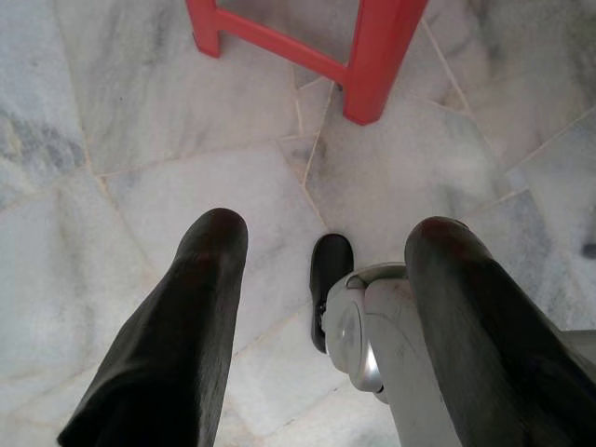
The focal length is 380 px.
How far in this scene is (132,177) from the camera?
2.108ft

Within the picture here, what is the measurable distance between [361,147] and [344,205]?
103mm

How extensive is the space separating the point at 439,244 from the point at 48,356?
75.7cm

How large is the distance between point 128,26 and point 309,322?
59.6cm

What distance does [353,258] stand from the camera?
24.81 inches

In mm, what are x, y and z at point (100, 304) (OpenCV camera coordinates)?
(-344, 142, 642)

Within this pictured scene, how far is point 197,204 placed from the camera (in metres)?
0.641

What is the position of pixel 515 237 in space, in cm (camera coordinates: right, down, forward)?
(37.0, 2.7, 64.6)

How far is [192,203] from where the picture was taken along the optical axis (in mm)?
641

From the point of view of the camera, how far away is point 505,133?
0.647m

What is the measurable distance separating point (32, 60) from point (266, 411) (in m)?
0.724

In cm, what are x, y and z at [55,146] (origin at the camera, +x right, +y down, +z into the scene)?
(-42.3, -12.9, 64.4)

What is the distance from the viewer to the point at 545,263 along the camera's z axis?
0.646 metres

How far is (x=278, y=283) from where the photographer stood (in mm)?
640

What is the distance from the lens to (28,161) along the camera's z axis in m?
0.644

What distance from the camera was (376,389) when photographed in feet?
0.938

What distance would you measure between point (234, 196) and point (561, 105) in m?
0.586

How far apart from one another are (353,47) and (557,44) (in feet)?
1.455
